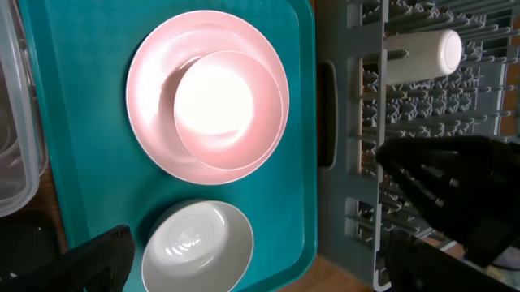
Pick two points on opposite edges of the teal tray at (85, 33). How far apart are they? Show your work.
Real size ~ 30.4 cm
Opposite edges: (48, 145), (315, 145)
Size in the image = 315 - 48 = 267 px
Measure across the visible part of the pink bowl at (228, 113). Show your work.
Real size ~ 12.0 cm
Opposite edges: (228, 51), (228, 169)
Size in the image = 169 - 51 = 118 px
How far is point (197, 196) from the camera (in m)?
0.311
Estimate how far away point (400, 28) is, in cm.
37.1
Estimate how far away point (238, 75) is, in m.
0.301
